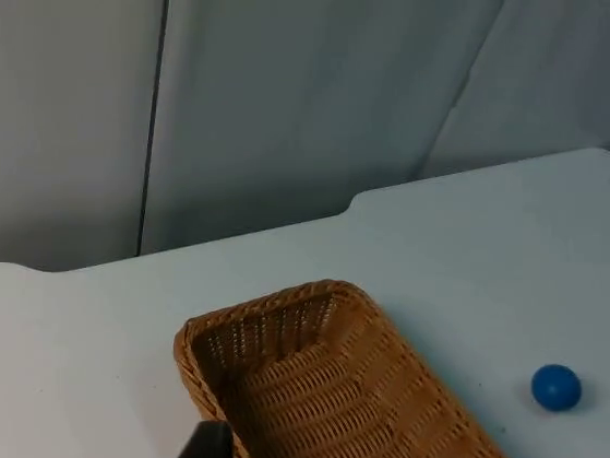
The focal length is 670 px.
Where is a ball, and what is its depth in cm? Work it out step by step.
Pixel: (555, 387)
Edges: (556, 364), (556, 412)
Apparent span = 412 - 364 = 48 px
True span ≈ 4.5 cm
Depth = focal length × true span / apparent span = 670 × 4.5 / 48 = 62.8 cm
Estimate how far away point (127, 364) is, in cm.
58.4
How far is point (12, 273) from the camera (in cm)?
63.2
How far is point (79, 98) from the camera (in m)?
0.577
